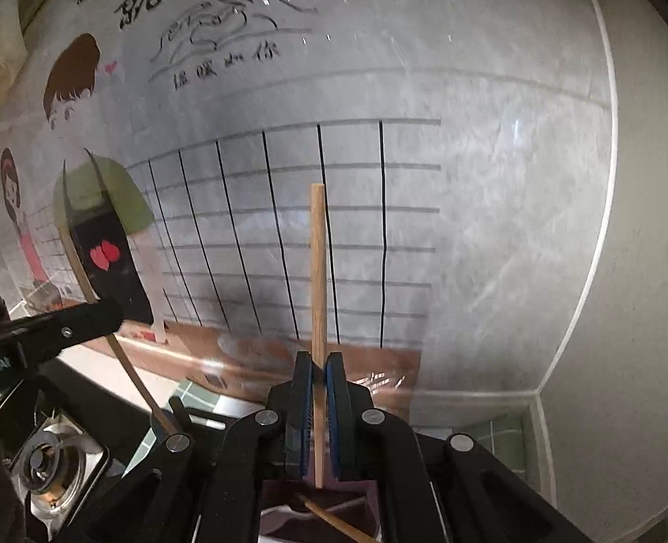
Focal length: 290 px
Is the surface at <444, 444> nearer to the camera than the surface at <265, 120>, or the other way round?
=> The surface at <444, 444>
Is the surface at <263, 209> nearer to the camera than the surface at <104, 394>, or the other way round?
=> The surface at <263, 209>
Is the surface at <403, 430> nearer to the camera than the surface at <420, 341>, or the other way round?
=> The surface at <403, 430>
Is the surface at <177, 368> nearer to the camera than the white ledge @ <540, 436>, or the other way round?
=> The white ledge @ <540, 436>
